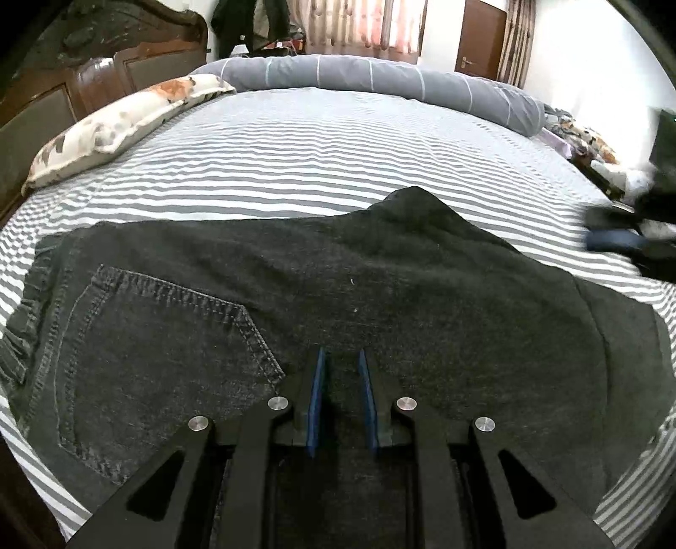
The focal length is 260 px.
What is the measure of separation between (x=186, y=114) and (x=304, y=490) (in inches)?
29.94

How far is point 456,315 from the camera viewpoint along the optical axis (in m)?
0.140

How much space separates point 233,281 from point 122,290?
70mm

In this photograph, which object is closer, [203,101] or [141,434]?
[141,434]

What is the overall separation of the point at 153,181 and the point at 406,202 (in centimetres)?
28.3

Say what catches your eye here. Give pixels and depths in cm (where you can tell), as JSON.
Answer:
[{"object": "striped bedsheet", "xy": [321, 169], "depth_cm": 25.2}, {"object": "back pocket", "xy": [161, 338], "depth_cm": 10.2}, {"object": "jeans", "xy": [338, 321], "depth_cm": 12.6}, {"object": "wooden headboard", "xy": [85, 72]}]

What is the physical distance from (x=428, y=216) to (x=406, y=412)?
0.505 ft

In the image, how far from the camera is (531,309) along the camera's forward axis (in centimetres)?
15.0

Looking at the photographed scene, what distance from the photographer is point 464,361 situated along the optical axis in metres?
0.124

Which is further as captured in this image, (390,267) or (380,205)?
(380,205)

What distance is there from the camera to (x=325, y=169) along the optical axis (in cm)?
25.1

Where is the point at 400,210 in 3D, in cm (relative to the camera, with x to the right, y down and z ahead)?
(4.5, -5.5, 18.2)

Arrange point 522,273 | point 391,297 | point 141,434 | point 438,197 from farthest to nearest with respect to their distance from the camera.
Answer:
point 438,197, point 522,273, point 391,297, point 141,434

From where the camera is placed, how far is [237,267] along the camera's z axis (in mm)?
133

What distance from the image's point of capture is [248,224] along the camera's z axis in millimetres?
155

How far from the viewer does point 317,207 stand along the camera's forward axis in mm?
204

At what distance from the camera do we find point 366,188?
0.764 ft

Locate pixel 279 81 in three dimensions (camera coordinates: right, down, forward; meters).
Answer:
(-0.217, -0.745, 0.711)
